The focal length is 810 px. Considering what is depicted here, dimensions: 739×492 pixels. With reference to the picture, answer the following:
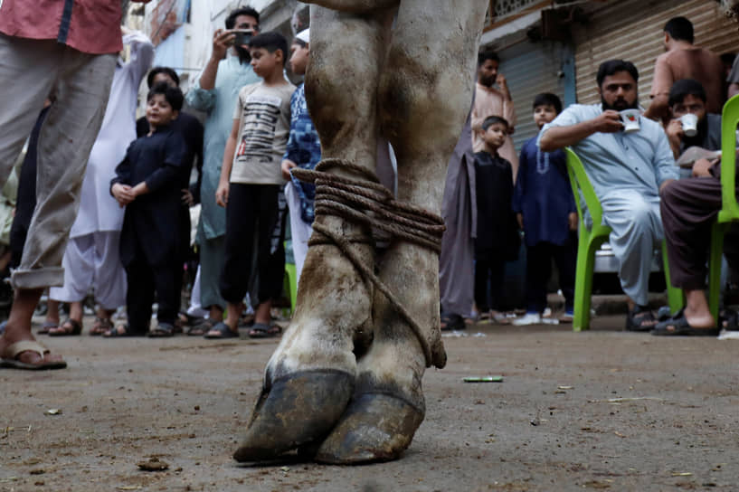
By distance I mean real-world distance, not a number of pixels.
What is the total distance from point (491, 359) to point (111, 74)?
5.16 feet

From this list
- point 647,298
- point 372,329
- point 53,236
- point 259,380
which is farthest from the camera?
point 647,298

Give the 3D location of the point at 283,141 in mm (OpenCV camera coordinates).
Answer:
(-486, -591, 4594)

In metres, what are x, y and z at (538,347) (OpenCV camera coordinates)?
(0.68, 0.41, 3.27)

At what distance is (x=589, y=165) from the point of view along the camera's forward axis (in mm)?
4703

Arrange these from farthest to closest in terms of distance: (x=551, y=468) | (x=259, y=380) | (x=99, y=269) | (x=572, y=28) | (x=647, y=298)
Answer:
(x=572, y=28) → (x=99, y=269) → (x=647, y=298) → (x=259, y=380) → (x=551, y=468)

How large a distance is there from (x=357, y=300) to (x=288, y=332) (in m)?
0.11

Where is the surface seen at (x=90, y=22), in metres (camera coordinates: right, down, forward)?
(-0.87, -0.70, 2.53)

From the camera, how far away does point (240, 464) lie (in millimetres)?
1002

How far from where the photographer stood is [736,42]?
21.7 feet

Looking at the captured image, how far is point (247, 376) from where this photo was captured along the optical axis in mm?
2170

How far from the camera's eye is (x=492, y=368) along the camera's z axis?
238 centimetres

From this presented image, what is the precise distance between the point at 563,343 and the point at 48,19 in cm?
238

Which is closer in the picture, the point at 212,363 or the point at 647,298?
the point at 212,363

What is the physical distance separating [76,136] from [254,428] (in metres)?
1.84

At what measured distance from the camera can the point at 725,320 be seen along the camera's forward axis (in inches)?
160

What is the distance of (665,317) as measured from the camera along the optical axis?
15.2 ft

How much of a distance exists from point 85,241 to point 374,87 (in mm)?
4628

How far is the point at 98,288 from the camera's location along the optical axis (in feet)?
17.9

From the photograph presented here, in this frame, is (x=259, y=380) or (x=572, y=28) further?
(x=572, y=28)

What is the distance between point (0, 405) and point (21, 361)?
91 centimetres

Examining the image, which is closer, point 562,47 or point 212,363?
point 212,363

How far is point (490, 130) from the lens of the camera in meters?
6.29
